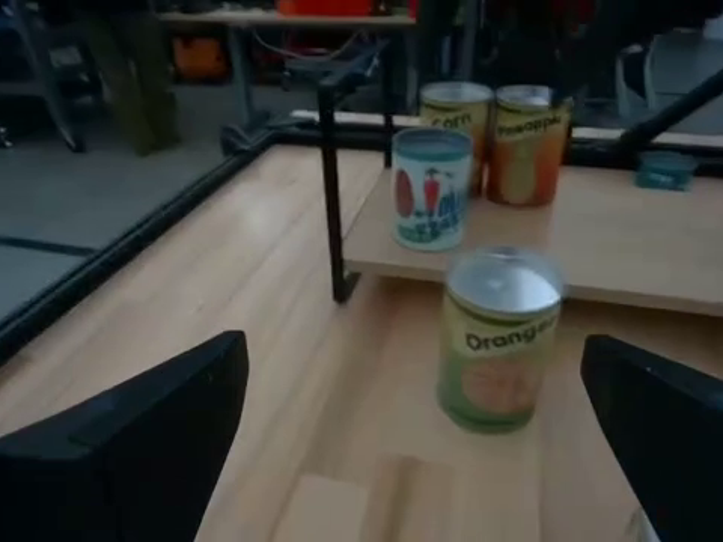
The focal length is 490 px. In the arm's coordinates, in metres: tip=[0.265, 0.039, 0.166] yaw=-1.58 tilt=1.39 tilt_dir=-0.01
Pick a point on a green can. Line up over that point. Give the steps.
Green can: at (502, 339)
Spot straight below the gripper: below the picture
Offset right in the picture ≈ 0.053 m
Offset up in the picture ≈ 0.125 m
Picture right, in the arm's axes = (cos(yaw), sin(yaw)) = (cos(-1.58), sin(-1.58)) = (-0.009, -1.000)
Picture up, in the arm's axes = (-sin(yaw), cos(yaw)) = (1.000, -0.009)
Move = offset right × picture right + offset up × picture up = 0.053 × (-0.009, -1.000) + 0.125 × (1.000, -0.009) = (0.125, -0.054) m
New position = tip + move = (0.265, 0.039) + (0.125, -0.054) = (0.390, -0.015) m
Length of the move = √(0.125² + (-0.054)²) = 0.136 m
Lined up to begin with (within 0.02 m)? 0.136 ≥ 0.02, so no
